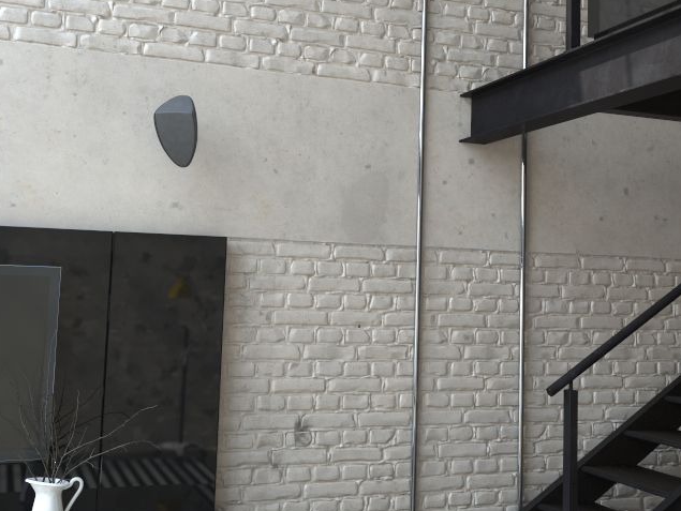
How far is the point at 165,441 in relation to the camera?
4093 millimetres

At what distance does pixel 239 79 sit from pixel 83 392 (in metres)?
1.52

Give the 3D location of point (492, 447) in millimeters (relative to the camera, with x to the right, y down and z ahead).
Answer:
(750, 939, 4704)

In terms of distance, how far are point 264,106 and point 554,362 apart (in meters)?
1.96

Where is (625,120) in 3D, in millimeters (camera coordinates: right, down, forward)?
(1540, -728, 5020)

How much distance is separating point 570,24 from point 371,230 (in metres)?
1.36

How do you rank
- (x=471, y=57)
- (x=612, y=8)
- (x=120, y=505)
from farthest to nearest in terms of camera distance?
(x=471, y=57), (x=120, y=505), (x=612, y=8)

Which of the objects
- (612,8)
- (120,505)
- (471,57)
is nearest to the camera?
(612,8)

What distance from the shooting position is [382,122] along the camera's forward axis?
4552 millimetres

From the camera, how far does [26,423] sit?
3.85m

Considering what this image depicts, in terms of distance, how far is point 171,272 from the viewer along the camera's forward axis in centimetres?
411

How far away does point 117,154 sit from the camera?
13.6 feet

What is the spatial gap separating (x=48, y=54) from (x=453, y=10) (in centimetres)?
195

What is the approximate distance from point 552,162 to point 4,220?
2.66 meters

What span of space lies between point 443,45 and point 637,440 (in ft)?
7.20

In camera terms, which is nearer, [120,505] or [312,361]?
[120,505]

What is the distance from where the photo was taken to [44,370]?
153 inches

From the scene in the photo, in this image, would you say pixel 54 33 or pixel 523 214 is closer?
pixel 54 33

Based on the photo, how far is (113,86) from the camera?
4136 millimetres

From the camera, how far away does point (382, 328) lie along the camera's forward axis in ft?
14.9

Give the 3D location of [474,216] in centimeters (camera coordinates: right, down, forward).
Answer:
(67, -19, 470)

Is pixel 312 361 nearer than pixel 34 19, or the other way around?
pixel 34 19

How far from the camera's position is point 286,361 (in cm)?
437
